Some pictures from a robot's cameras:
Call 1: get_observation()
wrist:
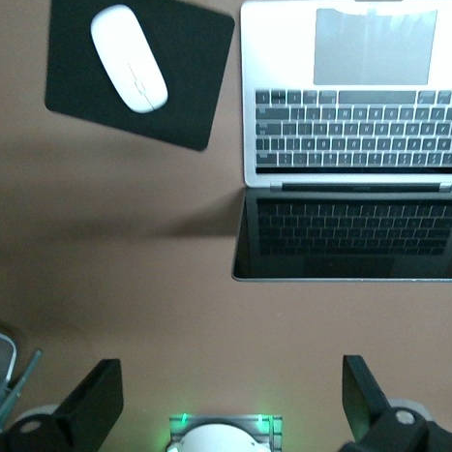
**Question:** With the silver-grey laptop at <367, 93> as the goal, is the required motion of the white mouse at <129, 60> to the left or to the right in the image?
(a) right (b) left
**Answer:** a

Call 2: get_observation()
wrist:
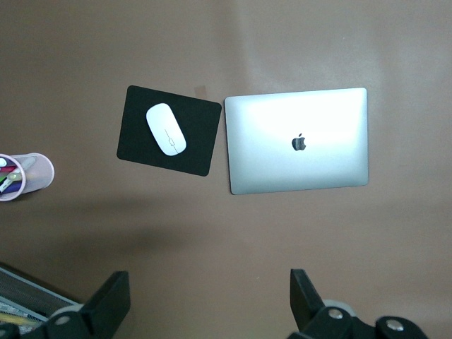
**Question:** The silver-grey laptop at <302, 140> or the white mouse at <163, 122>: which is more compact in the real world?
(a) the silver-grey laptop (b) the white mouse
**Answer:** b

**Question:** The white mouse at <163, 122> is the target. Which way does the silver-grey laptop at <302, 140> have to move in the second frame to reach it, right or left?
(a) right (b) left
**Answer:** b

